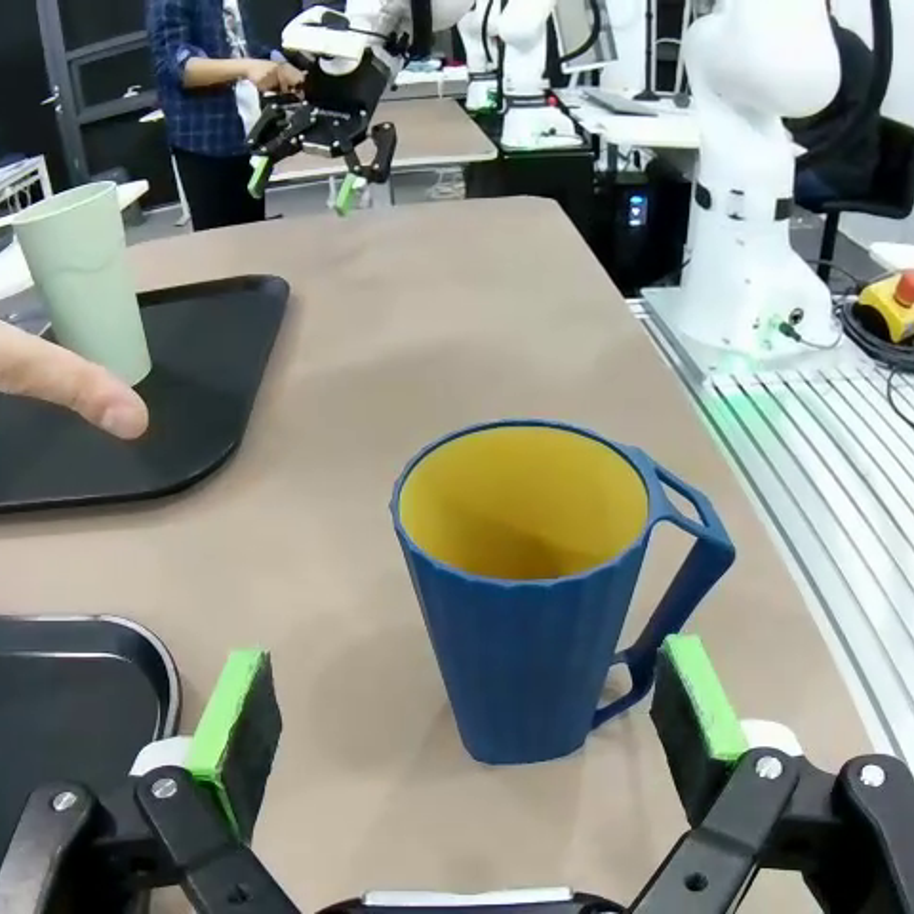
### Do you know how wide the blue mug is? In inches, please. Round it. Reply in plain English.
About 4 in.

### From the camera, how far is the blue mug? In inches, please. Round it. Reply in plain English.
About 9 in from the camera.

